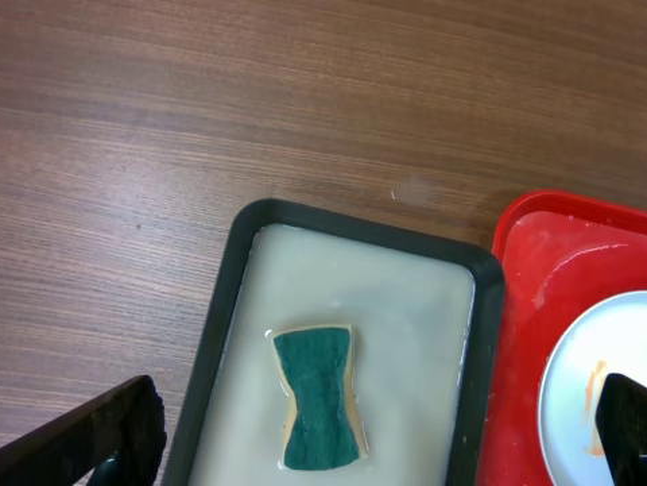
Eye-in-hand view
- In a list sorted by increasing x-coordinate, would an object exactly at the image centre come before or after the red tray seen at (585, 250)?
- before
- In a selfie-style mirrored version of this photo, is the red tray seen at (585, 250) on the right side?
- no
